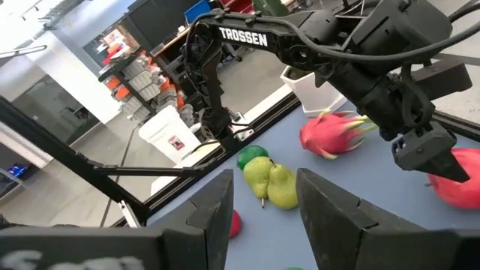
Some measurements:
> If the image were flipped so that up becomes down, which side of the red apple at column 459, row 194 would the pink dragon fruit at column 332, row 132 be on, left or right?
left
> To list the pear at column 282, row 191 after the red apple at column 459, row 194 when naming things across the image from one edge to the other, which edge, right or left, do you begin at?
right
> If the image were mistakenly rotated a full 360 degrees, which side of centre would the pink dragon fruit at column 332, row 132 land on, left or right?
right
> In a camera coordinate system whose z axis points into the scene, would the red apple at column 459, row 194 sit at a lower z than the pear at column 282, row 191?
yes
